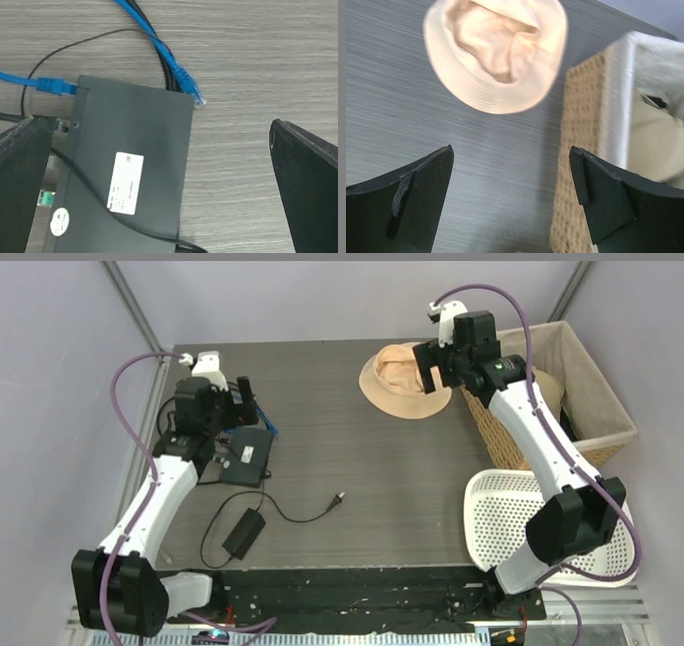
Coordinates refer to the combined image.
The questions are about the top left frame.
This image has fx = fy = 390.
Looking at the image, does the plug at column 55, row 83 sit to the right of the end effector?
no
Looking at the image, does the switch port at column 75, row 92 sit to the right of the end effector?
no
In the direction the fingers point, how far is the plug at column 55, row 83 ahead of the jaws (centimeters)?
12.5
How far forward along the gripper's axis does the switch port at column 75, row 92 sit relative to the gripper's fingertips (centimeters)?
12.0
